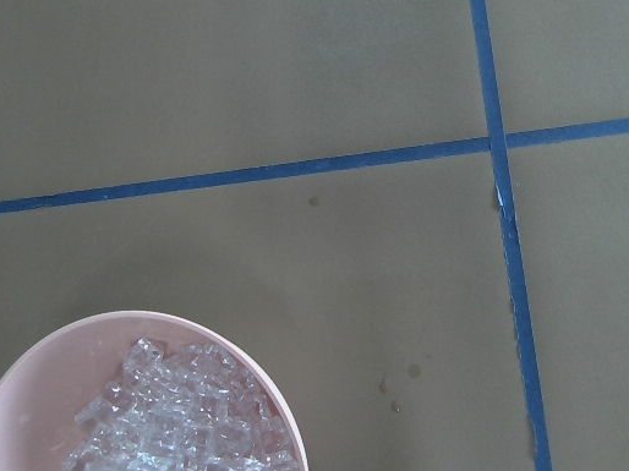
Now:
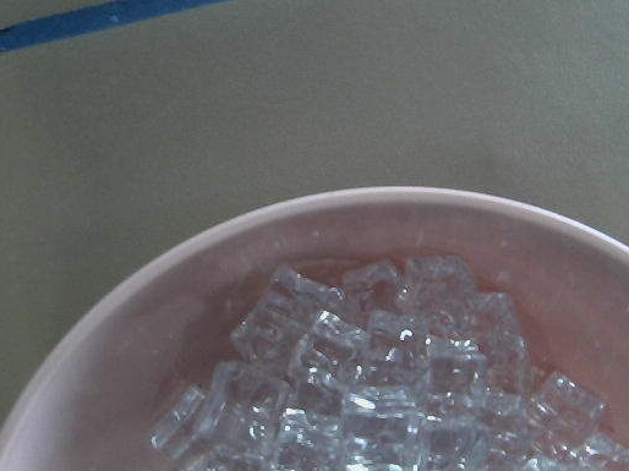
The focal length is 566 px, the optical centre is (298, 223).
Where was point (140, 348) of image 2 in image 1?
[65, 364]
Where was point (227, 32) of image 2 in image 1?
[158, 209]
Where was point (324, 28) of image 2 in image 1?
[207, 213]
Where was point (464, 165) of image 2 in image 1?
[269, 295]
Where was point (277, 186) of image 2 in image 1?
[170, 293]
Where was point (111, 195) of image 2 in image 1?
[88, 287]
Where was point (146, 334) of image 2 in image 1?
[67, 358]
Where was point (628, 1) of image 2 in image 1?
[369, 216]
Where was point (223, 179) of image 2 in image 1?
[144, 286]
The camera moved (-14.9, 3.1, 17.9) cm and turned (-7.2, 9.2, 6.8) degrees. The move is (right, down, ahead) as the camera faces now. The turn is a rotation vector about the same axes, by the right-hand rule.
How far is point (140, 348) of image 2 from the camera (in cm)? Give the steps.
In image 1: (65, 364)
Lens distortion: small
Corrected for the turn = (65, 364) rotated by (7.2, -9.2, -6.8) degrees = (-26, 332)
Parallax in x = -26 - 140 = -166 px
Pixels from centre = -26 - 298 = -324 px
Depth = (focal length × move right - pixels from centre × move ahead) / parallax = (566 × (-14.9) - (-324) × 17.9) / (-166) = (-8433.4 - (-5799.6)) / (-166) = -2633.8 / (-166) = 15.9 cm
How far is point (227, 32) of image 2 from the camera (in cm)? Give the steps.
In image 1: (158, 209)
Lens distortion: small
Corrected for the turn = (158, 209) rotated by (7.2, -9.2, -6.8) degrees = (50, 158)
Parallax in x = 50 - 227 = -177 px
Pixels from centre = 50 - 298 = -248 px
Depth = (focal length × move right - pixels from centre × move ahead) / parallax = (566 × (-14.9) - (-248) × 17.9) / (-177) = (-8433.4 - (-4439.2)) / (-177) = -3994.2 / (-177) = 22.6 cm
